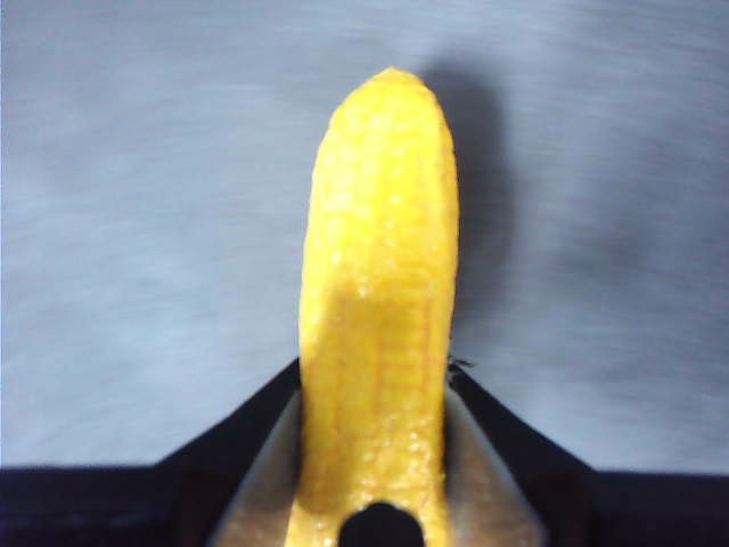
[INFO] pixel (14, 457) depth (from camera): 7 in.
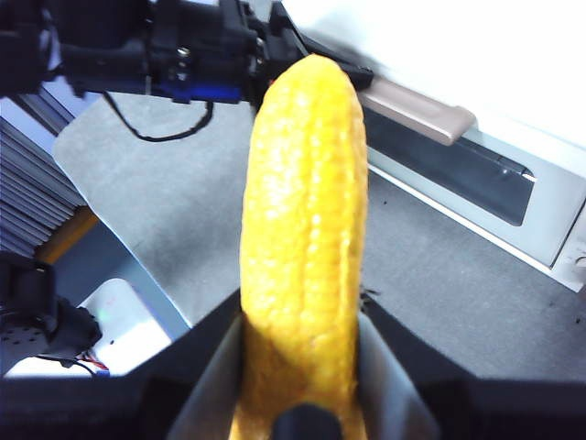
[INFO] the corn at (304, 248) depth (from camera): 4 in.
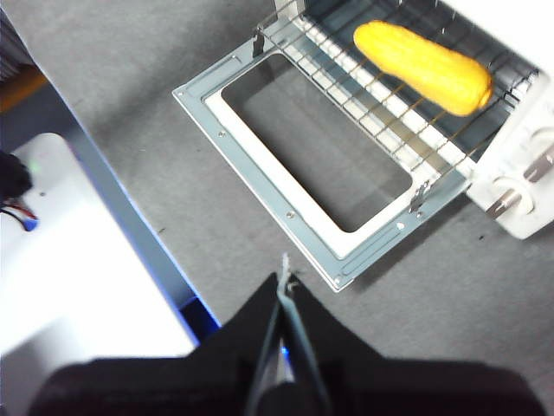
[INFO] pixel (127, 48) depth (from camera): 21 in.
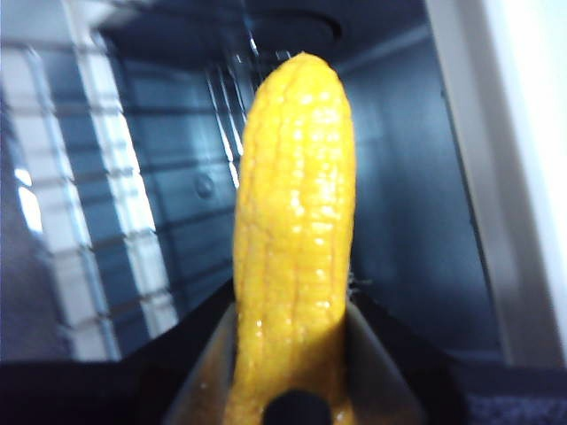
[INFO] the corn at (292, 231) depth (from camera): 4 in.
